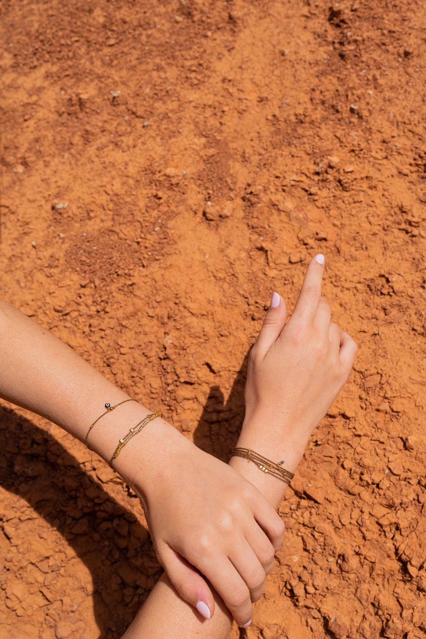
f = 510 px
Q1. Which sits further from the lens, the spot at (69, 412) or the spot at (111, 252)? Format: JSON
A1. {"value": "spot at (111, 252)"}

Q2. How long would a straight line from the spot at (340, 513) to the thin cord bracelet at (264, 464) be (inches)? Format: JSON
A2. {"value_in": 4.4}

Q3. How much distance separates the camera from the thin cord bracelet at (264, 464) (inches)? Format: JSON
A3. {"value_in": 16.6}

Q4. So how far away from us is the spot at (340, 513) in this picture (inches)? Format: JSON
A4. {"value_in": 18.8}

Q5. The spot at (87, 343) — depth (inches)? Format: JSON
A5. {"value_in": 22.2}

